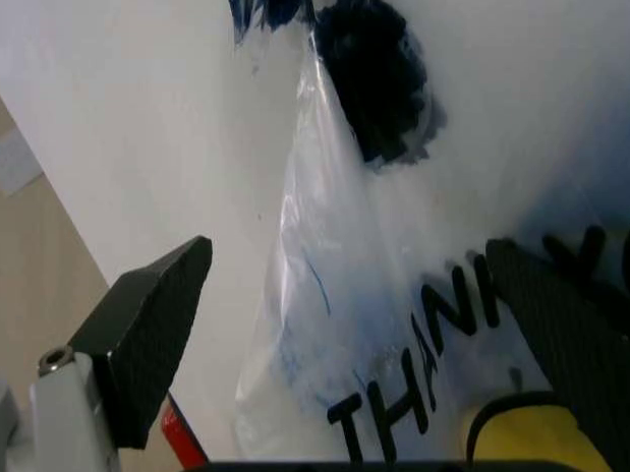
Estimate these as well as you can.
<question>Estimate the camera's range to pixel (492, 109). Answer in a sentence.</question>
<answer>Pixel (492, 109) is at a depth of 9 cm.</answer>
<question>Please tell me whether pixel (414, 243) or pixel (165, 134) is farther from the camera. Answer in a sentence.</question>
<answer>When pixel (414, 243) and pixel (165, 134) are compared by camera distance, the farther is pixel (165, 134).</answer>
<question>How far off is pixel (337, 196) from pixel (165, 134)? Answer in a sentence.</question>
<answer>A string stretched from pixel (165, 134) to pixel (337, 196) would measure 20 cm.</answer>
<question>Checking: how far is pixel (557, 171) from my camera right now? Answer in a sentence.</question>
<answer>Pixel (557, 171) lies at roughly 9 cm from the camera.</answer>
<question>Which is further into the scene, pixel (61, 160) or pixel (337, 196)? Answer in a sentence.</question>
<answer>Between pixel (61, 160) and pixel (337, 196), the more distant from the lens is pixel (61, 160).</answer>
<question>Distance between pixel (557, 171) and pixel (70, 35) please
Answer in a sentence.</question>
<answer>The distance from pixel (557, 171) to pixel (70, 35) is 40 cm.</answer>
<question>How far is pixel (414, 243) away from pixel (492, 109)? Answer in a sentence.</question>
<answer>As the crow flies, pixel (414, 243) to pixel (492, 109) is 5 cm.</answer>
